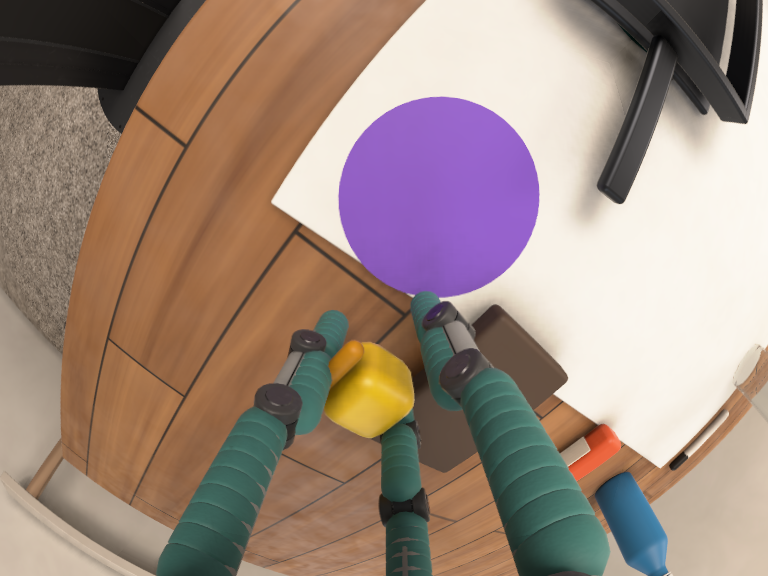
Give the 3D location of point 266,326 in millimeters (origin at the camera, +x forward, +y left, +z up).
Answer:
(196, 73, -24)

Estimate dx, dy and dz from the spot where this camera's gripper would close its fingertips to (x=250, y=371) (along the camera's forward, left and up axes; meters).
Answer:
(0.047, 0.092, -0.026)

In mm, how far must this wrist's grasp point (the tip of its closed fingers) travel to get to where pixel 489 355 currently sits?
61

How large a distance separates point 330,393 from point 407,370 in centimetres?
3.5

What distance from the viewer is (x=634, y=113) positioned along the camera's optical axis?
0.121 m

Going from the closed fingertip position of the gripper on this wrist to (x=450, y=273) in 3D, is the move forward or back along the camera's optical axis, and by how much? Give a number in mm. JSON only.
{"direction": "forward", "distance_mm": 19}

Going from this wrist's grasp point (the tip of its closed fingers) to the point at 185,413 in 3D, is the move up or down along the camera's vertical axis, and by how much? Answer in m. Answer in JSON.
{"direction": "down", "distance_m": 0.073}

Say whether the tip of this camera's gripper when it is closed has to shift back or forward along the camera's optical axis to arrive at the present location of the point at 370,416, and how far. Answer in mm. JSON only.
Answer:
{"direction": "back", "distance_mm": 38}

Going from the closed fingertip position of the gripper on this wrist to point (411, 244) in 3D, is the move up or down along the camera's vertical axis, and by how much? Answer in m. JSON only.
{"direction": "up", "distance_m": 0.054}

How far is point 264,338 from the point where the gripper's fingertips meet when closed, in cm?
8.4

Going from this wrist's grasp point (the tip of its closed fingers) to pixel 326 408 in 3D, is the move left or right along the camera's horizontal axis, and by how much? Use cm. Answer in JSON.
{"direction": "left", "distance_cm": 2.4}

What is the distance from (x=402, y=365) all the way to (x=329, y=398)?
3.5 cm

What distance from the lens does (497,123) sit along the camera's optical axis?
0.150 metres

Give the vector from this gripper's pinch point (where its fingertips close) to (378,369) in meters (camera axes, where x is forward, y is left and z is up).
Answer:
(-0.038, 0.003, -0.001)

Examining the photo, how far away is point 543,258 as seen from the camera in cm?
18.2

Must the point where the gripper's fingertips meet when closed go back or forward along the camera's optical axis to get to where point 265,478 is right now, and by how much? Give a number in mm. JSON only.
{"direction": "back", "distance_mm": 95}

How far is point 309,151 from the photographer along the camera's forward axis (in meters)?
0.153

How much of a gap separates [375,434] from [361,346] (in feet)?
0.138

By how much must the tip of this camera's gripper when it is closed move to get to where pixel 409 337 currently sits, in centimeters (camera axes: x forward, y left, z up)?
(3.9, -1.5, 0.0)

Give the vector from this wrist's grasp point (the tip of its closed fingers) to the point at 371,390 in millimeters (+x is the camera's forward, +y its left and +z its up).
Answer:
(-43, 5, -8)
